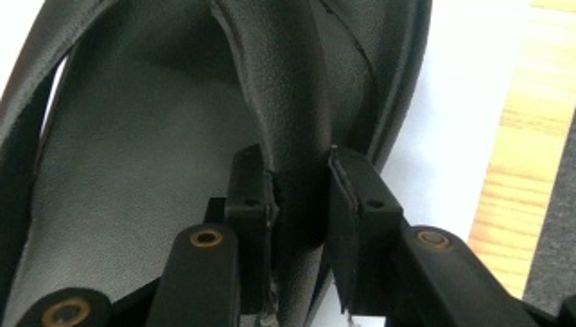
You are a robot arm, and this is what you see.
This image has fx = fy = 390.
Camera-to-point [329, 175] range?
Roughly 9.2 centimetres
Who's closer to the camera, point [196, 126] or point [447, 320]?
Point [447, 320]
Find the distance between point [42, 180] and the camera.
Roughly 10.3 centimetres
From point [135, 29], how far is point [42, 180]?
Roughly 4.9 centimetres
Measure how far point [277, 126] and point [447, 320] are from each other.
Roughly 4.7 centimetres
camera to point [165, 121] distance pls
Roughly 11.0 centimetres
